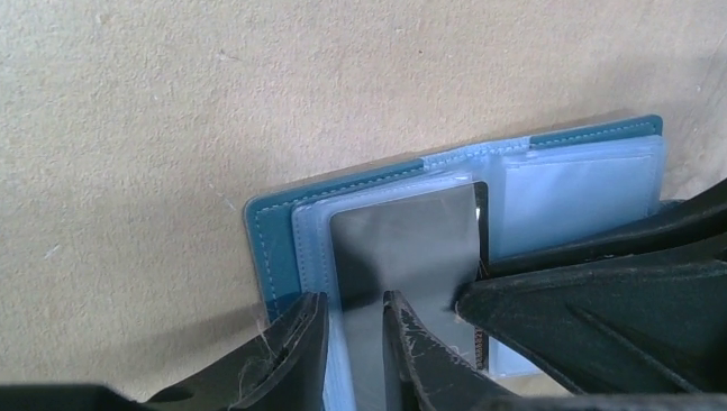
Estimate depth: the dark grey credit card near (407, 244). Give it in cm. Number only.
16.0

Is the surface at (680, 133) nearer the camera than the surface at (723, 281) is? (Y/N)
N

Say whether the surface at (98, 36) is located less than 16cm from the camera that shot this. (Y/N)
Y

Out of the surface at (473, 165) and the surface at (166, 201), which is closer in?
surface at (166, 201)

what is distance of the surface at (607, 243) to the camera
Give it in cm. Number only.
15.9

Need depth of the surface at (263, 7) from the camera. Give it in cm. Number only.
12.4

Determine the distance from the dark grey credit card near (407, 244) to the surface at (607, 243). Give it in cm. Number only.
6.7

